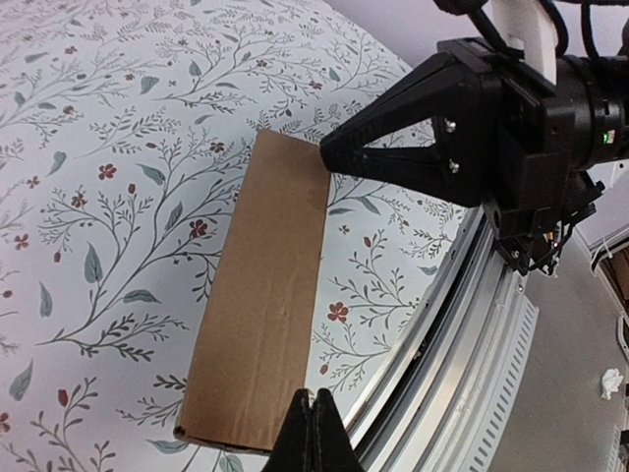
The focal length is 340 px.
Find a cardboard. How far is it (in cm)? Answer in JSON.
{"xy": [250, 359], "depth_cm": 14.0}
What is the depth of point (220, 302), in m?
0.149
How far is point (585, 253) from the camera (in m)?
0.539
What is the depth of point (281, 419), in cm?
13.1
